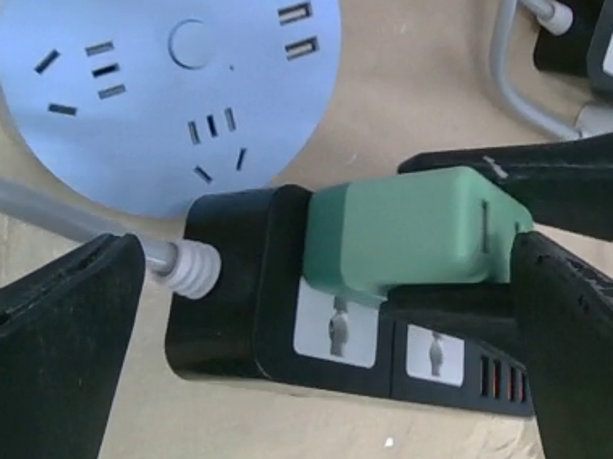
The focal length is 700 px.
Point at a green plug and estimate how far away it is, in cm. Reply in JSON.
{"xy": [418, 228], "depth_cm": 15.5}
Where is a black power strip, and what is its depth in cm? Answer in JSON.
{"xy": [270, 333], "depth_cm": 16.2}
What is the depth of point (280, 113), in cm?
23.0
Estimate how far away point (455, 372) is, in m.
0.22
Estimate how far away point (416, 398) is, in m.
0.20
